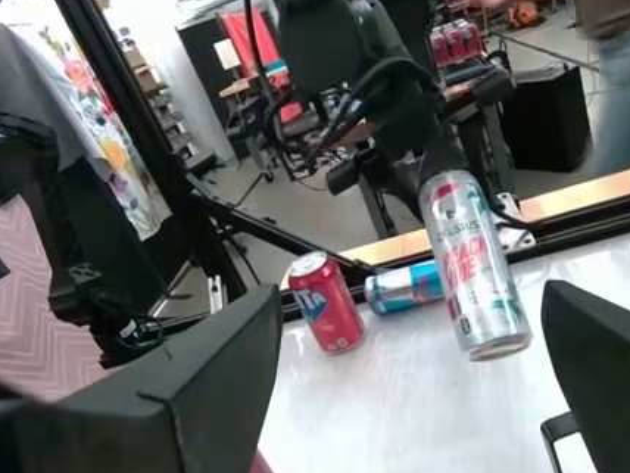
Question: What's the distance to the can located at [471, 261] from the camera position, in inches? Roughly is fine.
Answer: about 15 inches

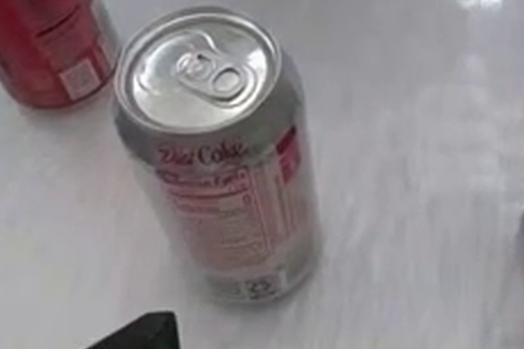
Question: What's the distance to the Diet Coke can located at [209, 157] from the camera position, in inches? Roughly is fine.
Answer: about 9 inches

